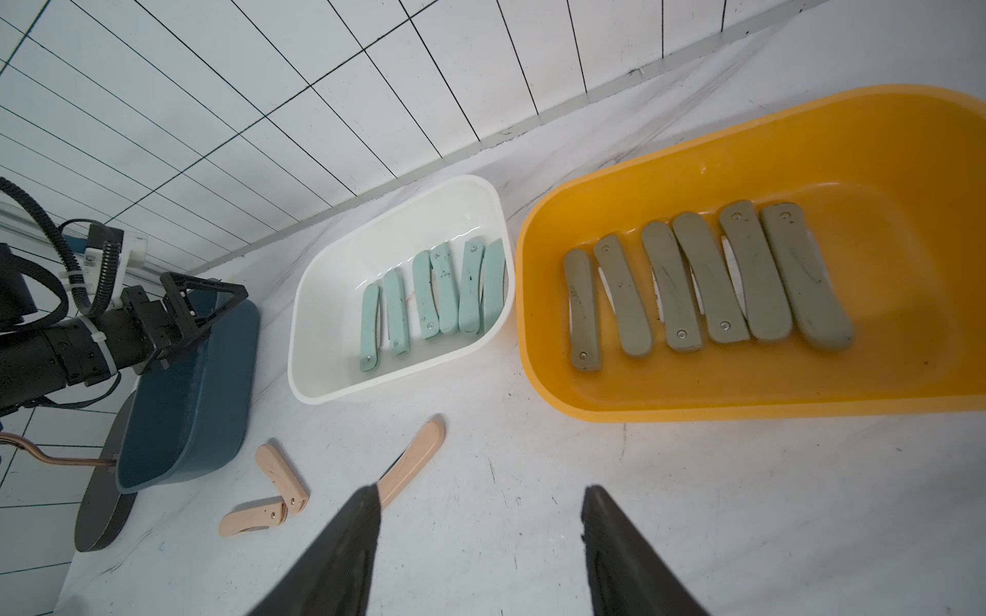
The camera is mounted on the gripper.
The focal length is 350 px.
what's the side-to-side gap from the fingers to the white tray located at [457, 212]
(A) 27mm to the right
(B) 27mm to the left
-> B
Is the gripper going to be short of the yellow box located at [874, 157] even after moving 110mm in the direction it points?
(A) No
(B) Yes
-> B
To aim at the yellow box located at [874, 157], where should the TCP go, across and up or down?
(A) 239mm to the right, 71mm up
(B) 239mm to the right, 71mm down
(C) 239mm to the left, 71mm up
(D) 239mm to the left, 71mm down
-> A
How far above or below the gripper's pointing line is the white tray located at [457, 212] in the wrist camera image?
-> 12mm up
